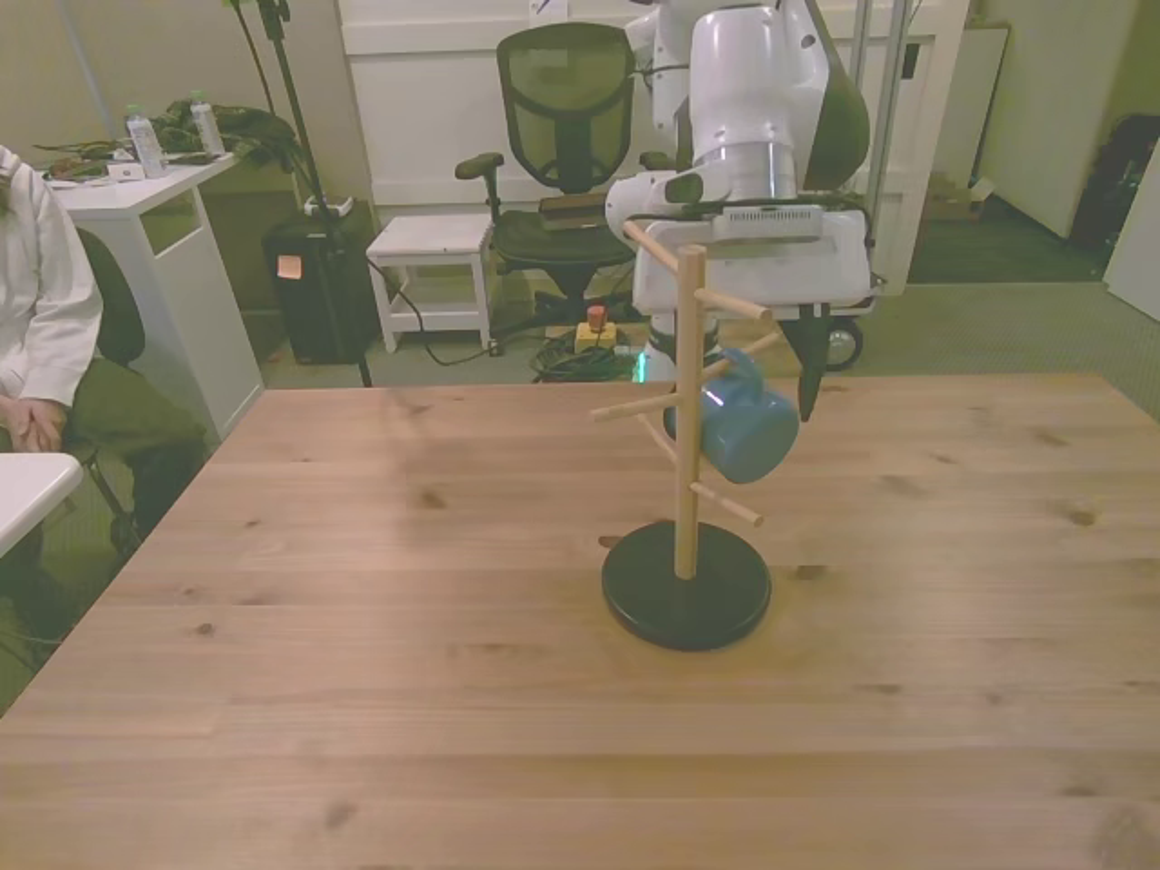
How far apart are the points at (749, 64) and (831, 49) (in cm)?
18.0
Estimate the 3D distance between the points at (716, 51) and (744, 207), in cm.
12.8
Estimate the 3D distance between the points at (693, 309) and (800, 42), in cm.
32.4
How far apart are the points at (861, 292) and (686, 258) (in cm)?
15.2
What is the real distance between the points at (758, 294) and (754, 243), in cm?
4.3
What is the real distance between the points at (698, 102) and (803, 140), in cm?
11.8
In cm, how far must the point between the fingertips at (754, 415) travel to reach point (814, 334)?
8.5
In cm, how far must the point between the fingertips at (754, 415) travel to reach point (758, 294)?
10.3
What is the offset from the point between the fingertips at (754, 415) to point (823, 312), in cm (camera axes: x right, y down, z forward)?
5.6, -8.8, -1.0
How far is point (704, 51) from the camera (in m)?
0.59
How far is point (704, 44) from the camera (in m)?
0.59
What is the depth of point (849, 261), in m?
0.60
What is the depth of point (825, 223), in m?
0.60
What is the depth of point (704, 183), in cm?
57.9
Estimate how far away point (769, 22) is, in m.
0.57
